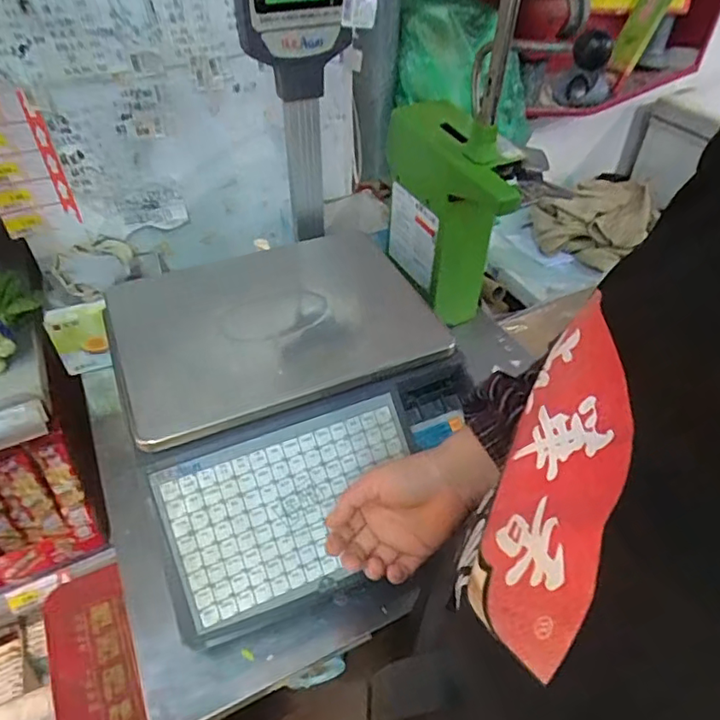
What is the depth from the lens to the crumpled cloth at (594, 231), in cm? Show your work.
Edges: (530, 215), (659, 215)
True size across the line of sight ≈ 34.1 cm
Size in the image = 659 - 530 = 129 px
Focal length ≈ 560 px
Distance = focal length · true size / size in the image = 560 · 34.1 / 129 = 148.0 cm
